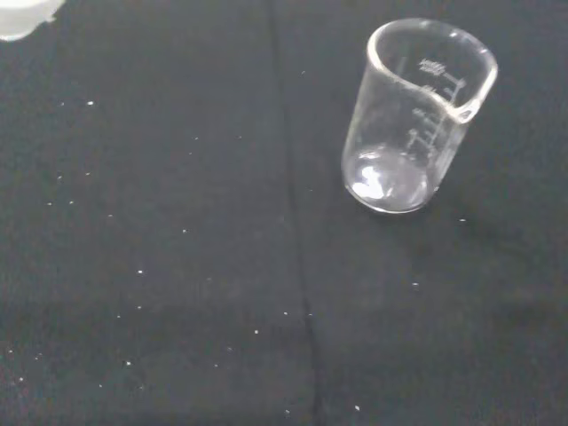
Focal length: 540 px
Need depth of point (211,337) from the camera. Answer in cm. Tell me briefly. 28.1 centimeters, roughly.
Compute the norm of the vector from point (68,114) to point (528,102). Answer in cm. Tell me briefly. Somewhere around 34.9 centimeters.
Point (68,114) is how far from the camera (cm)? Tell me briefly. Somewhere near 36.6 centimeters.
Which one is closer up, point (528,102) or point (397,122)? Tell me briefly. That's point (397,122).
